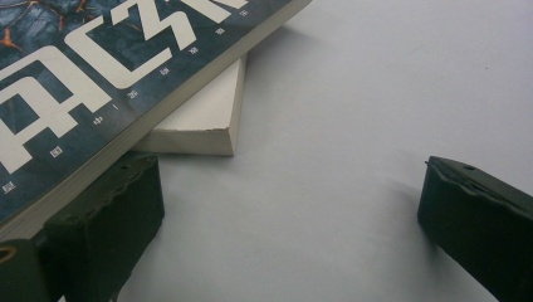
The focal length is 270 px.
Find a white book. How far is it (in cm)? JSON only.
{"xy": [203, 120], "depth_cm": 9.3}
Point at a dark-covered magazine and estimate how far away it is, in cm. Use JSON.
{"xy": [94, 82], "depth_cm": 9.2}
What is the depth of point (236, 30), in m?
0.103
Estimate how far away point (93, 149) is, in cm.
8.1
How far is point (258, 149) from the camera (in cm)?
10.9
